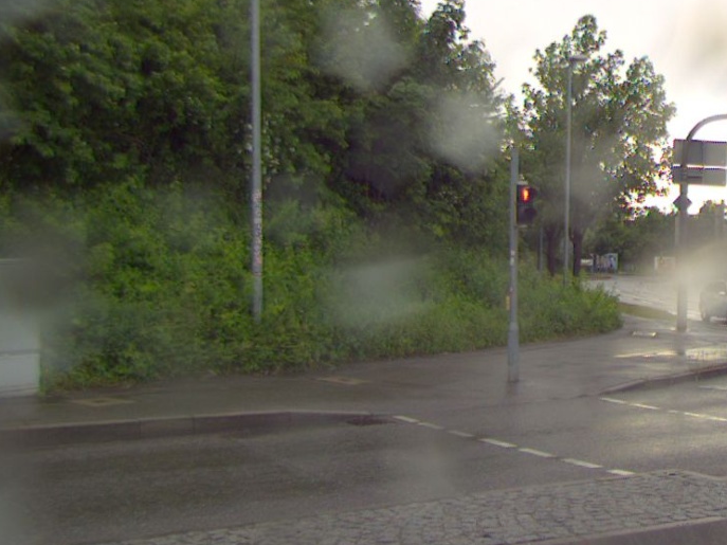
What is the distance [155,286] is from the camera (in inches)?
613

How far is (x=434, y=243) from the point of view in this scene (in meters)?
24.2

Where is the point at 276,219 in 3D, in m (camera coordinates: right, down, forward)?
(-1.45, -0.90, 19.36)

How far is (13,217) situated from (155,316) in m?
2.24

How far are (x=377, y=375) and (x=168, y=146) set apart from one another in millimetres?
6014

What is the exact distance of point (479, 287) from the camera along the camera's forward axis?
74.2 feet

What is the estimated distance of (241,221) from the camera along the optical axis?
61.9 ft

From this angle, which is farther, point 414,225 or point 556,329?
point 414,225

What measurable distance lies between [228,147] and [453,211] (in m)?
7.46

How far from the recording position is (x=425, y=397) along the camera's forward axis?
41.8ft

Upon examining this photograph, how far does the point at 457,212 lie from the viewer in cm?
2894

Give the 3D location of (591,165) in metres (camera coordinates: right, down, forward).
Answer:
(9.97, -4.57, 45.07)

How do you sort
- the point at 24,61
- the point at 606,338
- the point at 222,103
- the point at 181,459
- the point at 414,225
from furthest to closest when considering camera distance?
the point at 414,225
the point at 606,338
the point at 222,103
the point at 24,61
the point at 181,459

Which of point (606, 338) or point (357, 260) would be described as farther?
point (606, 338)

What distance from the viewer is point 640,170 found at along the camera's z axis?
45.0 metres

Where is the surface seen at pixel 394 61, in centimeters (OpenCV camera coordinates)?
(72, -439, 2304)

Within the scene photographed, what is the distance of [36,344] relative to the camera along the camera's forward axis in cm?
1339

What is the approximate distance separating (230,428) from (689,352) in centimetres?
837

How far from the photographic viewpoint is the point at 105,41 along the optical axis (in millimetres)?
16553

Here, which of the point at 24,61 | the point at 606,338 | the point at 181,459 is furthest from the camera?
the point at 606,338

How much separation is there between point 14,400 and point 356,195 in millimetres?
11407

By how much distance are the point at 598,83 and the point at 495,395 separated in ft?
123

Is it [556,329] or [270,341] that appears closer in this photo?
[270,341]
